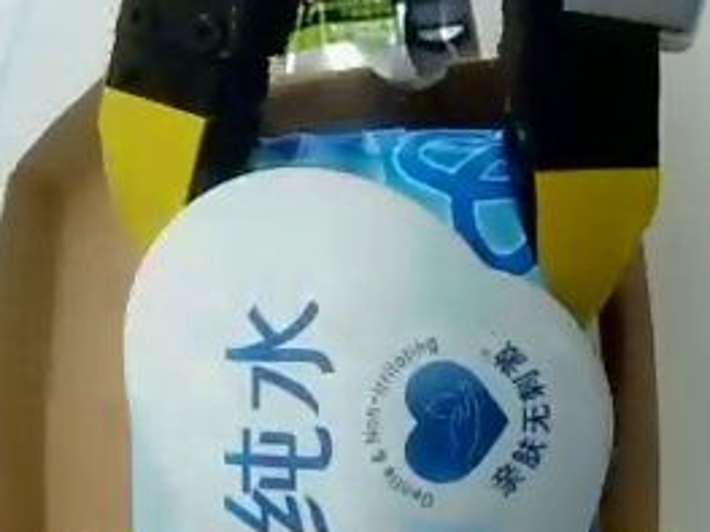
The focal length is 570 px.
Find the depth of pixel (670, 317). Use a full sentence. From the viewpoint of this photo, pixel (670, 317) is 256 millimeters away.
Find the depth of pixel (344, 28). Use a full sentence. From the viewpoint of this photo, pixel (344, 28) is 322 millimeters away.
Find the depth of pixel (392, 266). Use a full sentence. From the viewpoint of this photo, pixel (392, 266) is 83 millimeters away.
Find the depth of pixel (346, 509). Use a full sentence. From the viewpoint of this photo, pixel (346, 509) is 76 millimeters away.
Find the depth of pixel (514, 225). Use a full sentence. From the viewpoint of this photo, pixel (514, 225) is 90 millimeters away.
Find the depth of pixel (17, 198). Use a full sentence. From the viewpoint of this photo, pixel (17, 198) is 283 millimeters away.
